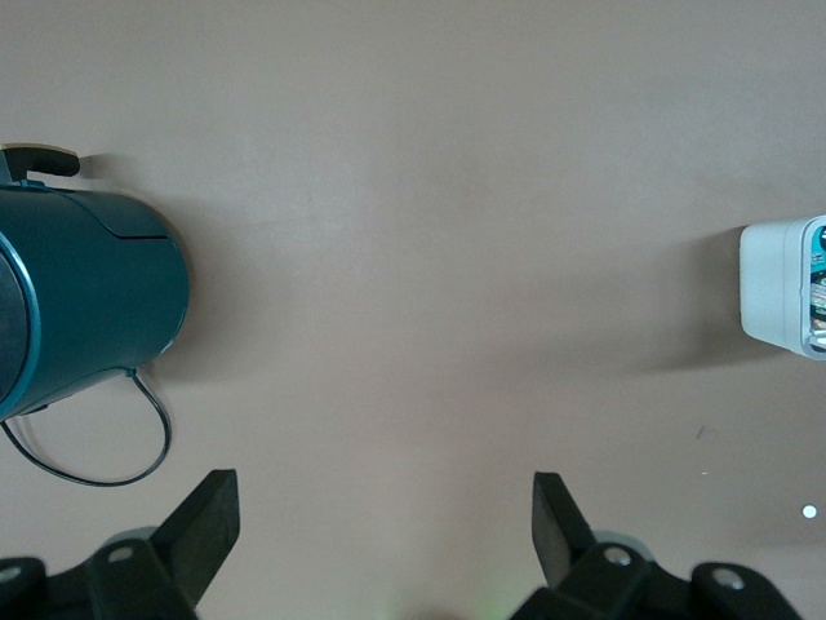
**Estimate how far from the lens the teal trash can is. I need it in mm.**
About 467 mm from the camera.

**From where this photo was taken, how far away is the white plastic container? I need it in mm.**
I'd estimate 530 mm.

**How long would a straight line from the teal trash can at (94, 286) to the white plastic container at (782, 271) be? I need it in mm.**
It comes to 697 mm.

